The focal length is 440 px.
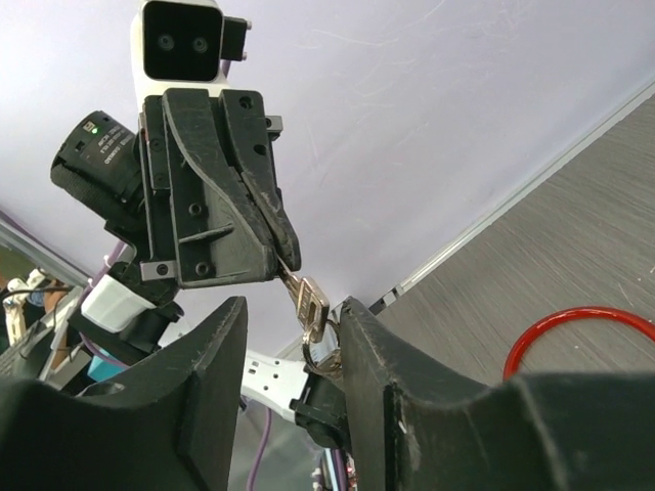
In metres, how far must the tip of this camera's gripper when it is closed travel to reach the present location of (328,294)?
0.70

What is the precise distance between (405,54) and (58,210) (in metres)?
0.58

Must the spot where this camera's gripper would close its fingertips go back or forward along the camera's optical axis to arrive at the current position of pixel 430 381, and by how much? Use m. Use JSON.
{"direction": "back", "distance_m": 0.071}

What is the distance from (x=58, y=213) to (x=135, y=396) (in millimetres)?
725

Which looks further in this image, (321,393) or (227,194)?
(321,393)

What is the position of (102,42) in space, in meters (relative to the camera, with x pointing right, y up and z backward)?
(-0.302, 0.273, -0.575)

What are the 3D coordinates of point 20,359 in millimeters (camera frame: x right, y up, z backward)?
(-449, -167, -613)

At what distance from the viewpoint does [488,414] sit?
0.04m

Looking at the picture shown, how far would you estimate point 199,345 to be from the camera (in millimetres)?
96

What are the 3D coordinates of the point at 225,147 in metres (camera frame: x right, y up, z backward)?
(-0.050, 0.048, -0.215)

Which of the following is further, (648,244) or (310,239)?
(310,239)

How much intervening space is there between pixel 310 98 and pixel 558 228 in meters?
0.40

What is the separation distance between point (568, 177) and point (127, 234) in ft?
2.07

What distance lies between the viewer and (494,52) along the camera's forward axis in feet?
2.28

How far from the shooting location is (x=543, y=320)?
543 mm

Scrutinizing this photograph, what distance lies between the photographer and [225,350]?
0.10 metres

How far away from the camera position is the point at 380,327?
4.33 inches

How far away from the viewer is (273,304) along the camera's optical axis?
0.84 meters

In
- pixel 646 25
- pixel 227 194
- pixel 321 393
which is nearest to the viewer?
pixel 227 194

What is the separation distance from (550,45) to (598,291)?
402mm

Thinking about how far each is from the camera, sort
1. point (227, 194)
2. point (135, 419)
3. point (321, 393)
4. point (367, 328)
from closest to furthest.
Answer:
1. point (135, 419)
2. point (367, 328)
3. point (227, 194)
4. point (321, 393)

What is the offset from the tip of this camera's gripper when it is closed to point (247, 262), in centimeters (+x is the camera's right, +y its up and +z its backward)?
(-1.9, 1.3, -2.5)

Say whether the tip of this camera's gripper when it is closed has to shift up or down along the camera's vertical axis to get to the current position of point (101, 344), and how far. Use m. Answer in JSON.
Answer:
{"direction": "down", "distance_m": 0.100}

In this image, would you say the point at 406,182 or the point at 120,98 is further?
the point at 406,182

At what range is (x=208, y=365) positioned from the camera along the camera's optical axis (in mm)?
86

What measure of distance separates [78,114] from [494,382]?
0.66m

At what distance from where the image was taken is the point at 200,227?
0.707ft
